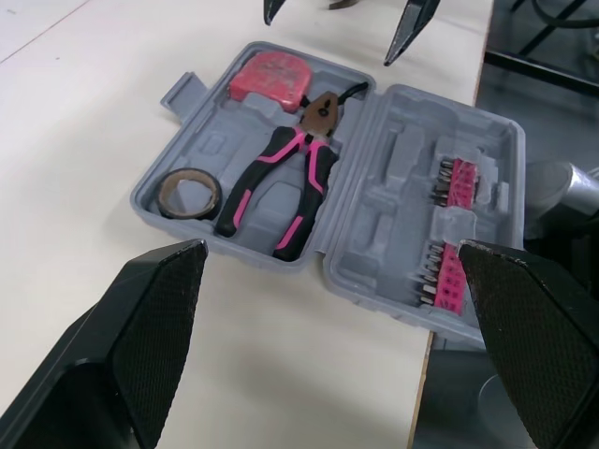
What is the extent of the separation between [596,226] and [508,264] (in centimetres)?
34.2

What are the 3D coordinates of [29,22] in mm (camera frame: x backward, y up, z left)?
(-349, 192, 259)

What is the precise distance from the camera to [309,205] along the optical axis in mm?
242

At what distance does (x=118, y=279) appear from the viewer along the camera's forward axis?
7.0 cm

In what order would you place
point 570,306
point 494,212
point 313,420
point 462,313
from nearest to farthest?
point 570,306
point 313,420
point 462,313
point 494,212

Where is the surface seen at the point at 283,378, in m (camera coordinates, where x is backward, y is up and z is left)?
(-0.198, -0.084, 0.009)

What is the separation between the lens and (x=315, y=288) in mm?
228

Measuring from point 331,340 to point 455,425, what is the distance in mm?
148

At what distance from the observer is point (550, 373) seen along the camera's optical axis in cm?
6.5

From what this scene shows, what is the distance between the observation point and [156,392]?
0.226ft

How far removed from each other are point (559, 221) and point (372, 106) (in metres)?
0.244

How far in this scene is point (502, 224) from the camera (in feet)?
0.837

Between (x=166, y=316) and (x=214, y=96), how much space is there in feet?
0.825

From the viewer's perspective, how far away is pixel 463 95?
34.2 centimetres

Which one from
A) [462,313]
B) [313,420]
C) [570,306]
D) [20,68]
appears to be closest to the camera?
[570,306]

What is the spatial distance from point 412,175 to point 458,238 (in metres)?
0.059

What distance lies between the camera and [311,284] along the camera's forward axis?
0.228m

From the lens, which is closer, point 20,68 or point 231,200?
point 231,200

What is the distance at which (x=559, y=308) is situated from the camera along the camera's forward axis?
0.064 meters

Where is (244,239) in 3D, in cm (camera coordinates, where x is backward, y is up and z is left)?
(-23.3, -1.0, 3.5)

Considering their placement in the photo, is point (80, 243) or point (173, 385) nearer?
point (173, 385)

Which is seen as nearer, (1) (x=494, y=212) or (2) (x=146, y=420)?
(2) (x=146, y=420)

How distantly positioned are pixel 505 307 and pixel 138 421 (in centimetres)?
7.6
